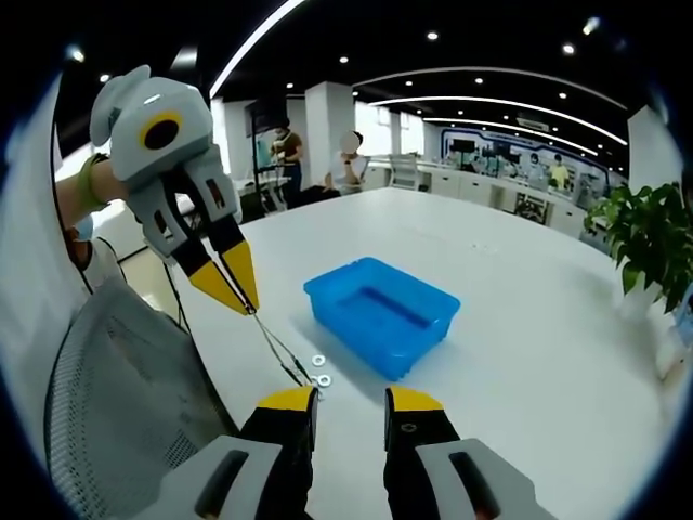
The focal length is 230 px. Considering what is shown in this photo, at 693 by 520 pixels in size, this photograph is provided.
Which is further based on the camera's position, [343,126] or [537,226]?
[343,126]

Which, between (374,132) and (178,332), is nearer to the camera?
(178,332)

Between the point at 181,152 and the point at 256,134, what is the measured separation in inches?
80.03

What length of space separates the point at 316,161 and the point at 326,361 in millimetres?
4066

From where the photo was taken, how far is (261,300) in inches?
14.02

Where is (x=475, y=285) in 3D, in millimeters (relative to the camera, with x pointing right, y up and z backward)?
(228, -15, -368)

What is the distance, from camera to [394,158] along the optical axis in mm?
2685

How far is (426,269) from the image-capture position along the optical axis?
423 millimetres

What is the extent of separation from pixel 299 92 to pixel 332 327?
5.012 metres

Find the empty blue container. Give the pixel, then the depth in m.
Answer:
(380, 308), 0.325 m

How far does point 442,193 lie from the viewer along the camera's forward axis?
243.4cm

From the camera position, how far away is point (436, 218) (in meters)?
0.715

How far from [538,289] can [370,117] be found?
5590 millimetres

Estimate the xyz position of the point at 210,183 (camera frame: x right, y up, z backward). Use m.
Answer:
(-0.098, 0.066, -0.131)

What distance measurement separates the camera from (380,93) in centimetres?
368.3

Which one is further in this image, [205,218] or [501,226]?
[501,226]

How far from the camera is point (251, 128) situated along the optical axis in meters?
1.553

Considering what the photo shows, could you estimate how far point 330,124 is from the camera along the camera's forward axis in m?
3.147
